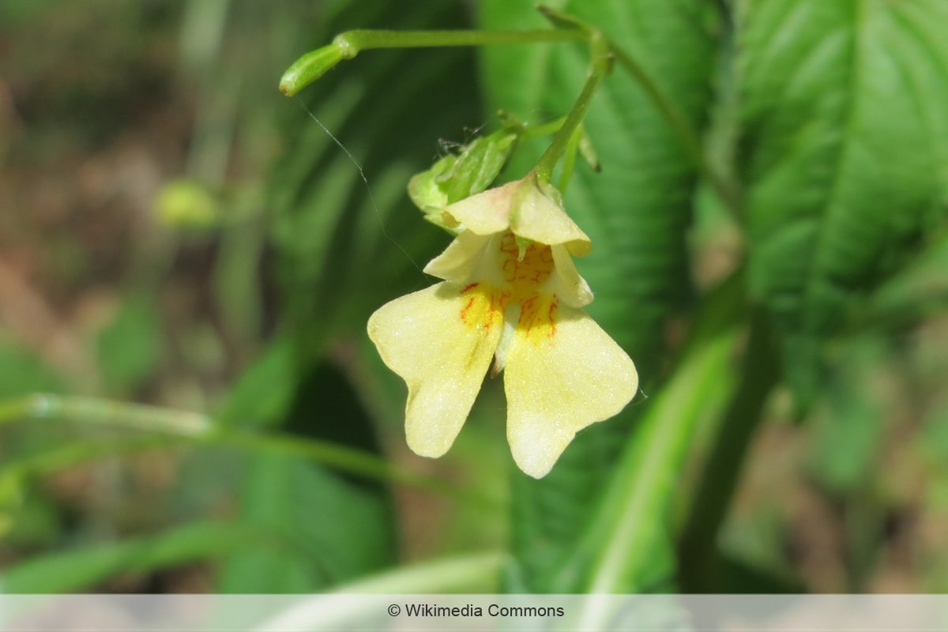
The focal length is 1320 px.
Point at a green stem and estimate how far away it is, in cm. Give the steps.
Pixel: (404, 39)
Endpoints: (285, 71), (584, 34)
Apparent span = √((584 - 285)² + (71 - 34)²) = 301 px
Actual span ≈ 1.1 cm
Distance = focal length × actual span / apparent span = 1320 × 1.1 / 301 = 4.8 cm
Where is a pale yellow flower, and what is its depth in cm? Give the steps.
Pixel: (505, 329)
Endpoints: (497, 188), (525, 472)
Apparent span = √((525 - 497)² + (472 - 188)²) = 285 px
Actual span ≈ 1.1 cm
Distance = focal length × actual span / apparent span = 1320 × 1.1 / 285 = 5.1 cm
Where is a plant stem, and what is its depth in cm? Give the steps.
Pixel: (726, 464)
Endpoints: (688, 590), (764, 316)
Apparent span = √((764 - 688)² + (590 - 316)²) = 284 px
Actual span ≈ 1.5 cm
Distance = focal length × actual span / apparent span = 1320 × 1.5 / 284 = 7.0 cm
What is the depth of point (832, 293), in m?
0.058
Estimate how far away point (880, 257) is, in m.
0.057
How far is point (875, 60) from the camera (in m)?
0.056
